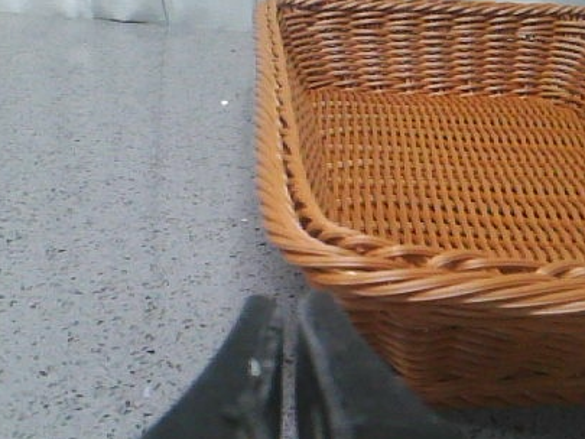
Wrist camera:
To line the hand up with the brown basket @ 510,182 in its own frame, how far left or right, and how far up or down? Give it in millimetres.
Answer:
The in-plane displacement from the gripper axis to the brown basket @ 510,182 amounts to 115 millimetres right and 56 millimetres down.
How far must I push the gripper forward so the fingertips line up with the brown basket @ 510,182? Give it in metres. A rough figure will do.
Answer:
Counting only the direction the gripper points, the brown basket @ 510,182 is ahead of the jaw tips by 0.23 metres.
